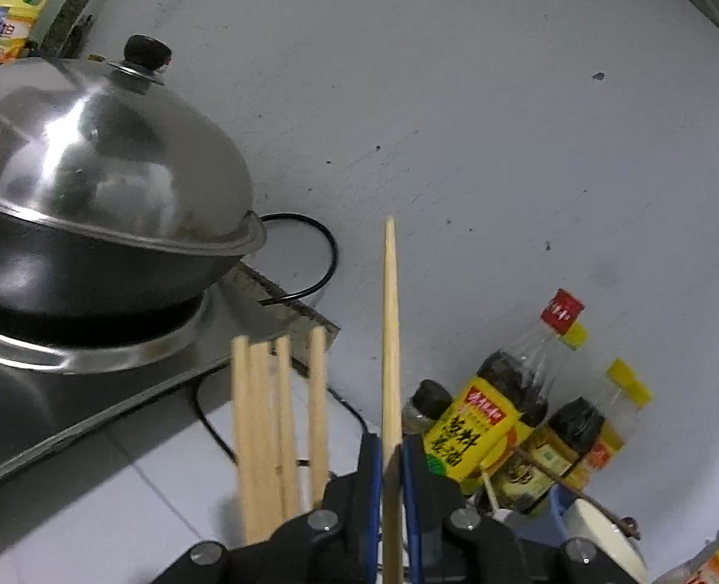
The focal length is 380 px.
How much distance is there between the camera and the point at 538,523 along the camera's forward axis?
25.4cm

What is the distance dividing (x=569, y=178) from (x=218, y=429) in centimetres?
45.8

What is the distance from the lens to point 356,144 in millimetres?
438

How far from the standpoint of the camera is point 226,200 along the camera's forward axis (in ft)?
0.776

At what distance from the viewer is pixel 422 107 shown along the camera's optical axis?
16.26 inches

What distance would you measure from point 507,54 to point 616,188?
0.211 metres

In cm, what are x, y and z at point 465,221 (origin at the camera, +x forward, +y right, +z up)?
(41.7, 12.0, 8.3)

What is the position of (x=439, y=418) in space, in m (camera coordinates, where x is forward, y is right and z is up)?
(0.357, 0.080, -0.126)

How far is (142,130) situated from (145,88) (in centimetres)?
6.2

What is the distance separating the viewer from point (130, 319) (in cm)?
20.3

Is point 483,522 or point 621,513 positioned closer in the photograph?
point 483,522

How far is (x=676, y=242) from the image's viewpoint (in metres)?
0.345

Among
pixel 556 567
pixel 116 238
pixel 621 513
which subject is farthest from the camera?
pixel 621 513

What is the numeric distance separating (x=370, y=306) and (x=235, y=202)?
0.798ft

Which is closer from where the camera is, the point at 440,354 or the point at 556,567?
the point at 556,567

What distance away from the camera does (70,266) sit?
0.455 feet

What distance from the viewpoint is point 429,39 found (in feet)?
1.306

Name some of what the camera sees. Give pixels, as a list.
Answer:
- silver induction cooker (54, 395)
- steel domed lid (79, 175)
